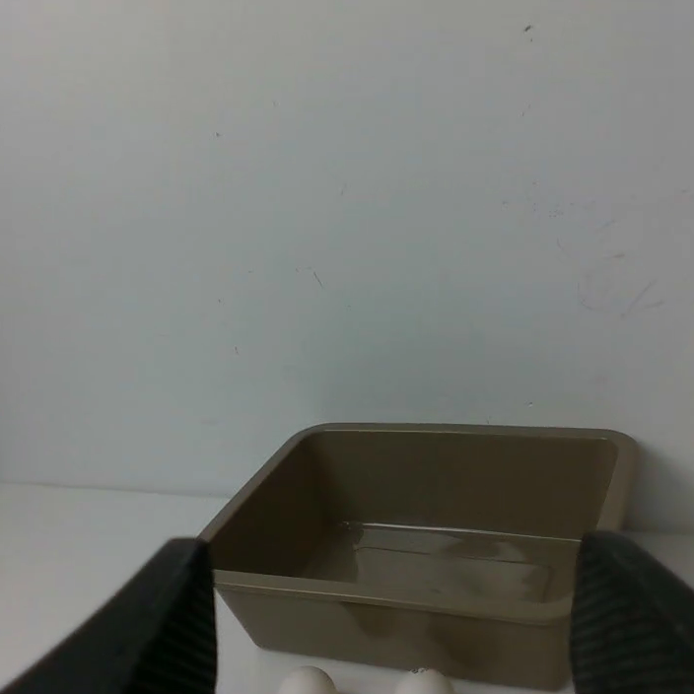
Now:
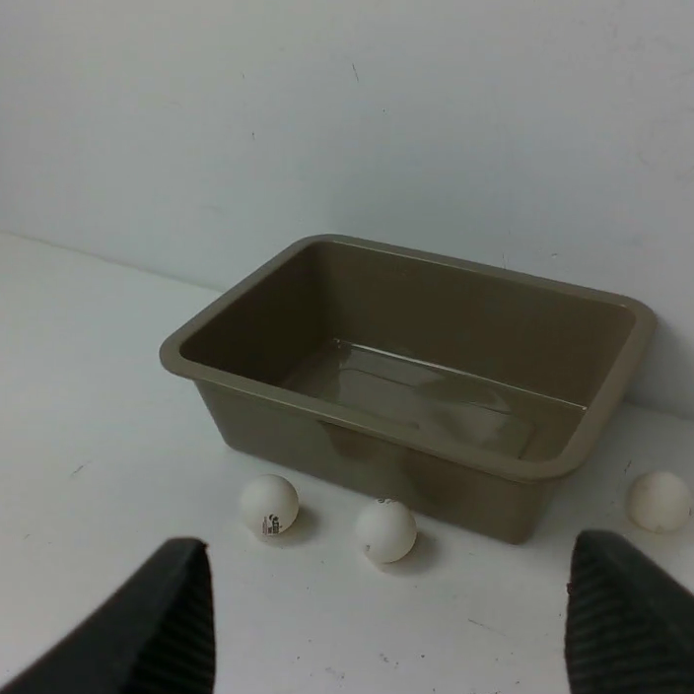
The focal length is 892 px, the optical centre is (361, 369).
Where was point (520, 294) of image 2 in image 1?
[507, 446]
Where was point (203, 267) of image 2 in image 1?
[208, 478]
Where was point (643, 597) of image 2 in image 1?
on the gripper
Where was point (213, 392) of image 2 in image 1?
[236, 596]
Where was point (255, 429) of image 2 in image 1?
[283, 624]
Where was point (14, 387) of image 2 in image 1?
[45, 631]
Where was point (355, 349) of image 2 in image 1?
[365, 528]
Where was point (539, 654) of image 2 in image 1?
out of view
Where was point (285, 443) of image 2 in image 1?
[313, 632]
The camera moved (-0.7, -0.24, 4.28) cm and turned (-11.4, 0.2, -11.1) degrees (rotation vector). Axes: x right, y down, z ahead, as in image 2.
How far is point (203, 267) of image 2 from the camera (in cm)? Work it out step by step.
Same point in image 1: (208, 478)
Lens distortion: small
With the camera's turn undone = (208, 478) rotated by (11.4, -0.2, 11.1) degrees = (204, 269)
Shift in y = 269 - 267 = 2 px, too small to triangulate
Estimated depth ~ 88.3 cm
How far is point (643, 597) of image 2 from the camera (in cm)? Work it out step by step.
Same point in image 1: it moves with the camera, so can't triangulate
Estimated depth ~ 9.6 cm
